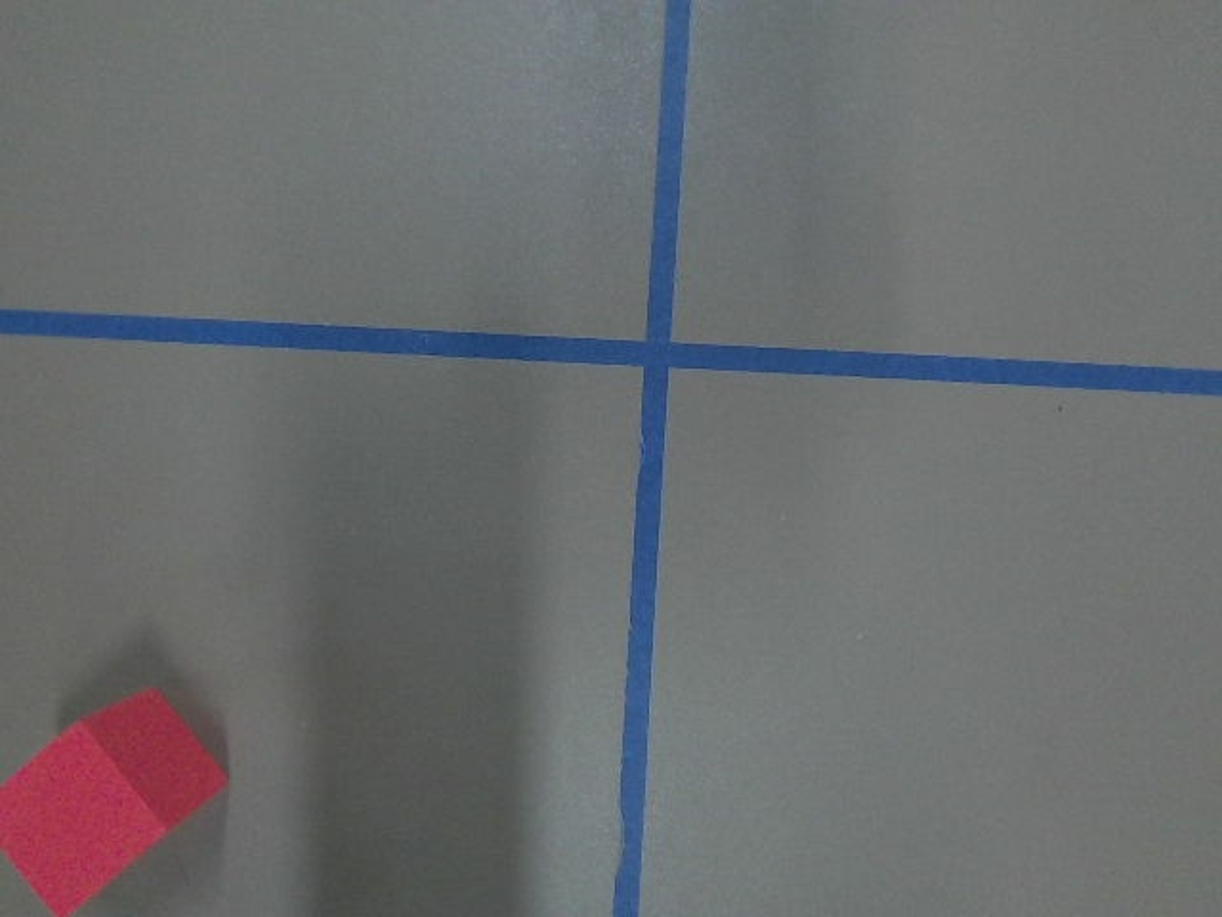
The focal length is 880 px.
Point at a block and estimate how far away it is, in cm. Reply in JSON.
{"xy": [125, 774], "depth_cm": 29.9}
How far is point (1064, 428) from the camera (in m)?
0.343
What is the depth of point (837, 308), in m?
0.345
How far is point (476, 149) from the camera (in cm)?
34.9
